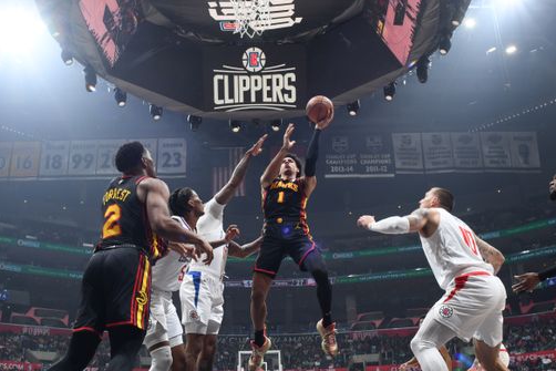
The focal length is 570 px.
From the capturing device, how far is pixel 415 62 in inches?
338

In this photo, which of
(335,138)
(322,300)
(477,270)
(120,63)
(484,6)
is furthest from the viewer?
(335,138)

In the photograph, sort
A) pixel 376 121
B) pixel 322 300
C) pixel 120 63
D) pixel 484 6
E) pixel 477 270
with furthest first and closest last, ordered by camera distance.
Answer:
pixel 376 121 > pixel 484 6 > pixel 120 63 > pixel 322 300 > pixel 477 270

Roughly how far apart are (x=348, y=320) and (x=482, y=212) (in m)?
10.8

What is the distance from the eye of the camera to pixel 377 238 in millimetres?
38481

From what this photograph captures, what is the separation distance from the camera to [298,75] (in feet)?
28.6

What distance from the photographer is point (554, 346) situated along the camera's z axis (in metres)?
29.2

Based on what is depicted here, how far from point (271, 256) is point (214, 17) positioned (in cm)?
389

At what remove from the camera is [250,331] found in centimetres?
3440

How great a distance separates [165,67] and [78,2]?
1.70 metres

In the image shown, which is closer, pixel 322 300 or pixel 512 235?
pixel 322 300

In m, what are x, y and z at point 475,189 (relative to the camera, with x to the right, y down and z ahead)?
(12.62, 0.26, 37.42)

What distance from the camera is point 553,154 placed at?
3462cm

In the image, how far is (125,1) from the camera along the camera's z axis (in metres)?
8.14

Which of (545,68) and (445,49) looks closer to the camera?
(445,49)

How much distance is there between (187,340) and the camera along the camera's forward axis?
635cm

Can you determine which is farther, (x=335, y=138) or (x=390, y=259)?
(x=390, y=259)

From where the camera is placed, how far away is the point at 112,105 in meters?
29.9

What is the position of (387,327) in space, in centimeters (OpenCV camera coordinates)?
(653, 852, 3511)

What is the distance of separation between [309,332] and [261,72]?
28.1 meters

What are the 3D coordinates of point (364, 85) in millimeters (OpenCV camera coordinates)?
(1291, -1492, 8589)

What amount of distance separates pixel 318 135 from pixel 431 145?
23068 mm

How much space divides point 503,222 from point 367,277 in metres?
8.72
